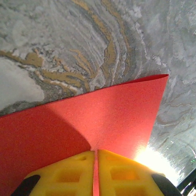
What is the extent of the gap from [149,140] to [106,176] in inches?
3.24

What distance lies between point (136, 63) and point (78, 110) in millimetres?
37

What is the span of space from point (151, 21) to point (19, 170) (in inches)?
3.35

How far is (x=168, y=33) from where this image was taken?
0.279 ft

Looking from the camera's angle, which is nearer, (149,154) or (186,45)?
(186,45)

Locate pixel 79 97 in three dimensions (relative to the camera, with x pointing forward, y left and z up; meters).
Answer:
(0.066, 0.008, 0.000)

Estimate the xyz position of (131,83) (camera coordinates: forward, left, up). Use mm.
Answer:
(82, -17, 7)

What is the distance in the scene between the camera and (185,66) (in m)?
0.11

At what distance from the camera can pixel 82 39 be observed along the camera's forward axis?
56mm

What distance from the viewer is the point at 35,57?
0.05 metres

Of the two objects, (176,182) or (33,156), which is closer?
(33,156)

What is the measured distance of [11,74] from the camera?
4.7cm

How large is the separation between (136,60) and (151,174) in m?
0.05

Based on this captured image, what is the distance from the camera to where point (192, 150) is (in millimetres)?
259

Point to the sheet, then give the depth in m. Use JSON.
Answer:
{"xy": [83, 118], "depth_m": 0.072}

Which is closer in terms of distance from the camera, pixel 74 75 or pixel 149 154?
pixel 74 75

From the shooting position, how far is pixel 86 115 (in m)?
0.07

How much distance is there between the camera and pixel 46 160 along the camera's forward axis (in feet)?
0.23
